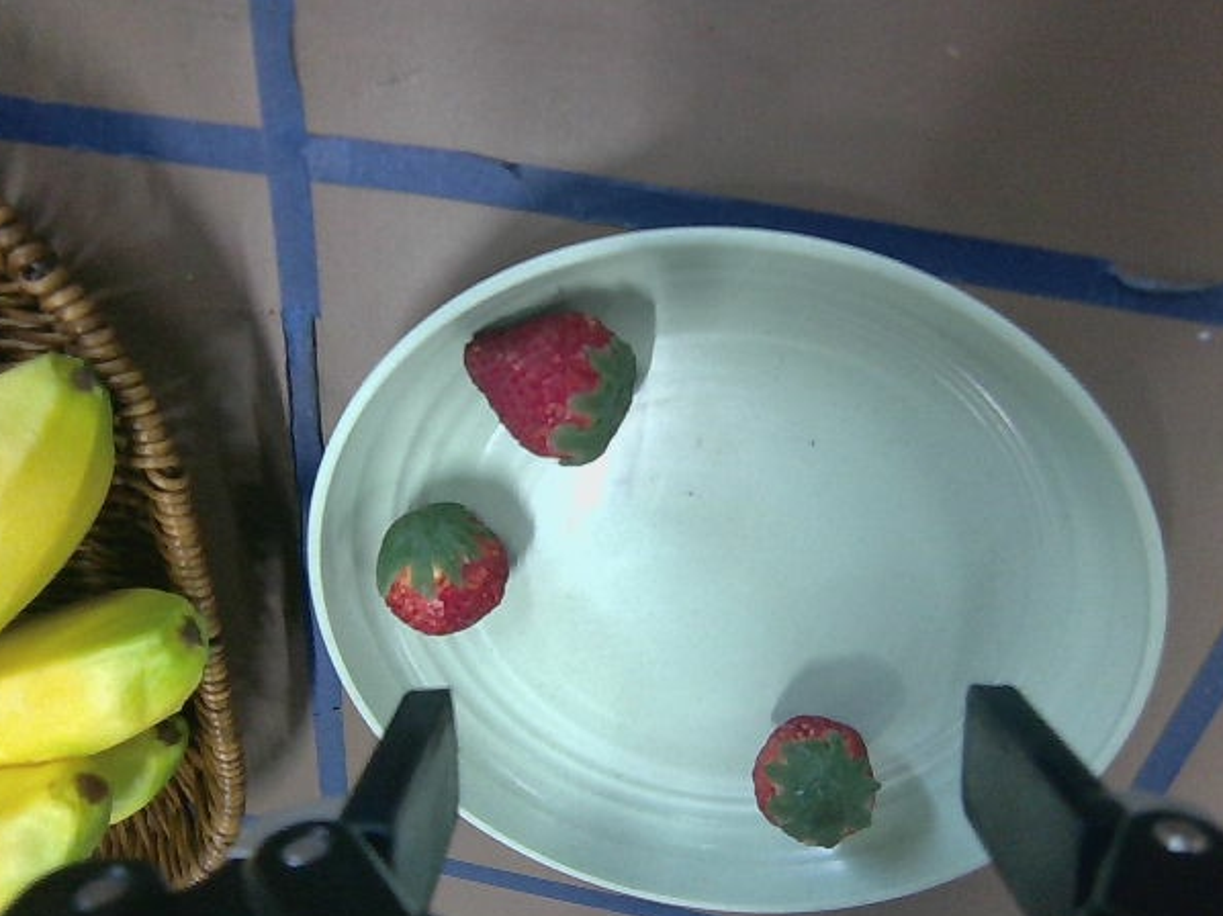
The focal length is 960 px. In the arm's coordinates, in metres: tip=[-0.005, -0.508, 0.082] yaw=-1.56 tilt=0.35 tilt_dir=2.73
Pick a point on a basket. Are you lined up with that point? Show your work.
Basket: at (203, 816)
Going straight down, the gripper lands at: (741, 487)
Error right in the picture ≈ -0.150 m
Error up in the picture ≈ -0.106 m
Picture right, in the arm's axes = (cos(yaw), sin(yaw)) = (cos(-1.56), sin(-1.56)) = (0.011, -1.000)
Picture up, in the arm's axes = (-sin(yaw), cos(yaw)) = (1.000, 0.011)
Move = error right × picture right + error up × picture up = -0.150 × (0.011, -1.000) + (-0.106) × (1.000, 0.011) = (-0.108, 0.149) m
Target = tip + move = (-0.005, -0.508) + (-0.108, 0.149) = (-0.113, -0.359) m
Length of the move = √((-0.108)² + 0.149²) = 0.184 m
Lined up (within 0.02 m)? 0.184 ≥ 0.02, so no
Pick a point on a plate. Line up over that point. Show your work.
Plate: at (857, 506)
Going straight down, the gripper lands at: (741, 487)
Error right in the picture ≈ 0.027 m
Error up in the picture ≈ -0.002 m
Picture right, in the arm's axes = (cos(yaw), sin(yaw)) = (cos(-1.56), sin(-1.56)) = (0.011, -1.000)
Picture up, in the arm's axes = (-sin(yaw), cos(yaw)) = (1.000, 0.011)
Move = error right × picture right + error up × picture up = 0.027 × (0.011, -1.000) + (-0.002) × (1.000, 0.011) = (-0.002, -0.027) m
Target = tip + move = (-0.005, -0.508) + (-0.002, -0.027) = (-0.007, -0.535) m
Length of the move = √((-0.002)² + (-0.027)²) = 0.027 m
Lined up before moving (within 0.02 m)? 0.027 ≥ 0.02, so no
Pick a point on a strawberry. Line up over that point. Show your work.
Strawberry: at (557, 373)
Going straight down, the gripper lands at: (741, 487)
Error right in the picture ≈ -0.037 m
Error up in the picture ≈ 0.037 m
Picture right, in the arm's axes = (cos(yaw), sin(yaw)) = (cos(-1.56), sin(-1.56)) = (0.011, -1.000)
Picture up, in the arm's axes = (-sin(yaw), cos(yaw)) = (1.000, 0.011)
Move = error right × picture right + error up × picture up = -0.037 × (0.011, -1.000) + 0.037 × (1.000, 0.011) = (0.037, 0.037) m
Target = tip + move = (-0.005, -0.508) + (0.037, 0.037) = (0.032, -0.471) m
Length of the move = √(0.037² + 0.037²) = 0.052 m
Lined up before moving (within 0.02 m)? 0.052 ≥ 0.02, so no
